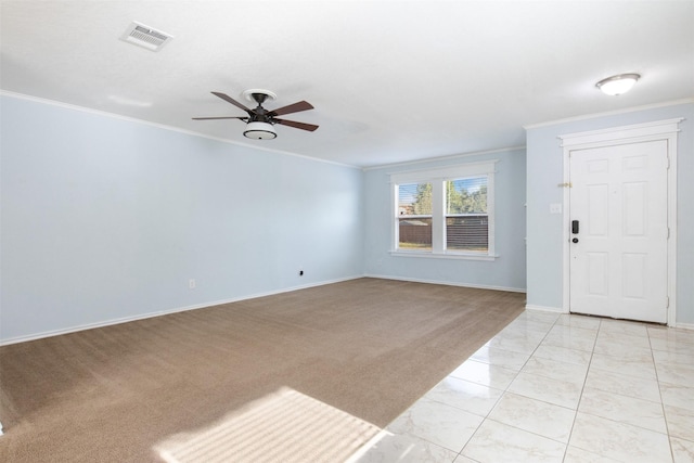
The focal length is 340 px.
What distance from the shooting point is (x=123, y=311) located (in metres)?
4.11

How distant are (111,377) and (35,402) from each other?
1.46 feet

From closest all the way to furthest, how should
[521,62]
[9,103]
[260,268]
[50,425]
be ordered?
[50,425], [521,62], [9,103], [260,268]

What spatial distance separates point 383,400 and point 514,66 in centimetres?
281

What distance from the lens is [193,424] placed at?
6.52 feet

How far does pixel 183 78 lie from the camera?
3.04m

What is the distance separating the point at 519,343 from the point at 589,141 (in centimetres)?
265

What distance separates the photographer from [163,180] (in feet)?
14.7

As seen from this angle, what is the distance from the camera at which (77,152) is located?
12.4ft

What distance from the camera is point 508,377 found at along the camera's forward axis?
2533 mm

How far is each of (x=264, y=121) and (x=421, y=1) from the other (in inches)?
76.2

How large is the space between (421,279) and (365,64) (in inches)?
194

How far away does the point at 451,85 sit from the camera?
321cm

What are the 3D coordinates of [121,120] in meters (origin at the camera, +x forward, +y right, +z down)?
(4.08, -2.70, -1.33)

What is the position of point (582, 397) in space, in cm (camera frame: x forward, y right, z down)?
(223, 155, 109)

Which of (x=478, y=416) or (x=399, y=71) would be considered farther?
(x=399, y=71)

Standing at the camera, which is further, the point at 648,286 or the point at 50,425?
the point at 648,286

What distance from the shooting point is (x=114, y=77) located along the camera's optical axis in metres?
3.04

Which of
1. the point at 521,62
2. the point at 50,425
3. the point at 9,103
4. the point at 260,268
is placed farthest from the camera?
the point at 260,268

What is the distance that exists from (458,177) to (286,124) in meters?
3.96

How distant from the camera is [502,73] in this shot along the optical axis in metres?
2.96

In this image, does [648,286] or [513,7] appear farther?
[648,286]

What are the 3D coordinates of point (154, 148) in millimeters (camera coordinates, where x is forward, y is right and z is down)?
(4379, -2476, -1074)
